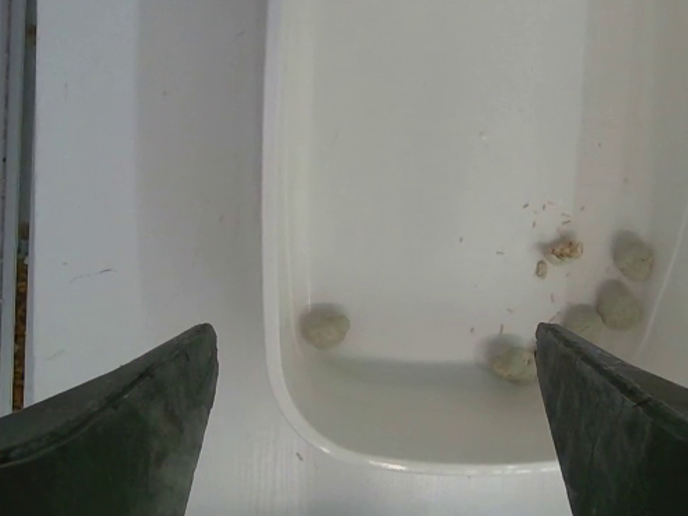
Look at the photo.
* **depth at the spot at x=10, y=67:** 0.415 m.
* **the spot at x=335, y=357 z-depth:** 0.413 m.
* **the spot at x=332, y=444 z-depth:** 0.330 m.
